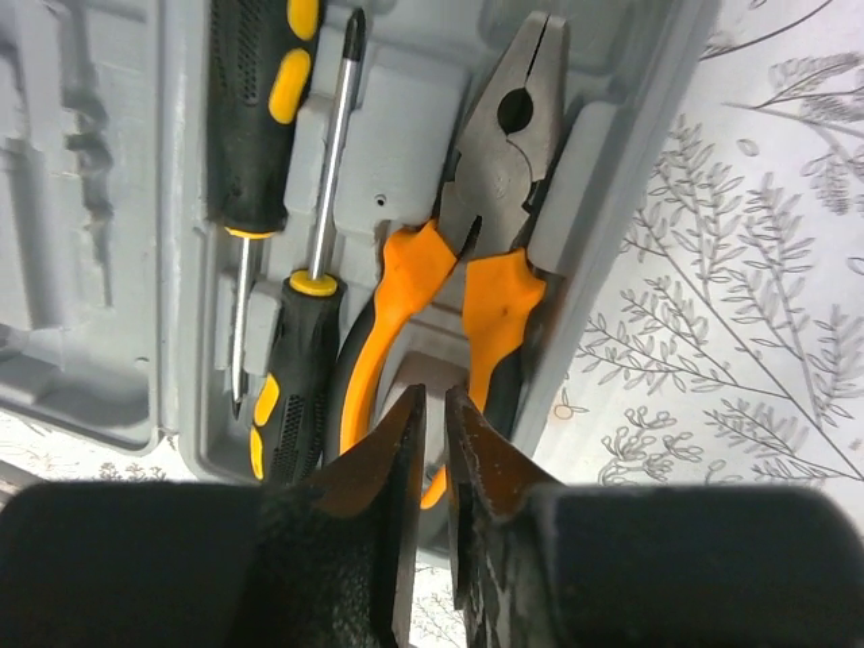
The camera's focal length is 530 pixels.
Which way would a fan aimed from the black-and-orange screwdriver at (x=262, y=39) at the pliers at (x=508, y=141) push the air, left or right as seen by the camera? right
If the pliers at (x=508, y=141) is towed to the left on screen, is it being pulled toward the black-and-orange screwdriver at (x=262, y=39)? yes
